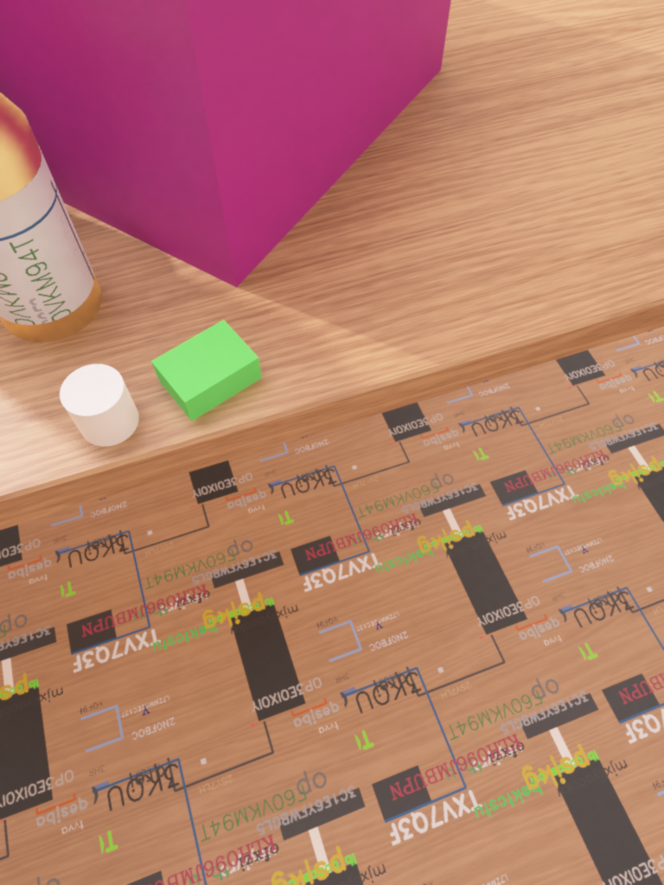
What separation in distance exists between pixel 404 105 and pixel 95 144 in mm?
226

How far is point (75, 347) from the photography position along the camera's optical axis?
35.8 centimetres

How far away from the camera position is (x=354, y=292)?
1.243 ft

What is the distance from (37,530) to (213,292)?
917 millimetres

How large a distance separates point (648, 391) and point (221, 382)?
118.2 centimetres

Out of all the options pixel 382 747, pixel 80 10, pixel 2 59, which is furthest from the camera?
pixel 382 747

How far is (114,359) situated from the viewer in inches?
13.96

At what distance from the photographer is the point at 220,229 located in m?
0.346

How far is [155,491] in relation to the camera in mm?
1180

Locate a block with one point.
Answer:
(207, 369)

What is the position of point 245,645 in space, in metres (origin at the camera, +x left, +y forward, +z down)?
(0.139, 1.044, 0.325)

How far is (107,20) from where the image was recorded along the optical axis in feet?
0.908

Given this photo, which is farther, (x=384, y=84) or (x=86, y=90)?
(x=384, y=84)

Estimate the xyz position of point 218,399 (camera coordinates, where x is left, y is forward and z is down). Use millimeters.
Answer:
(59, 336, -22)

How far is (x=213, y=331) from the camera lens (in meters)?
0.342

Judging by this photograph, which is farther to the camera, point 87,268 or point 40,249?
point 87,268

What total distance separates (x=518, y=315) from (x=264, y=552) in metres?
0.826

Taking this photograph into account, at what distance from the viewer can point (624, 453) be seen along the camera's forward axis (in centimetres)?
122.1
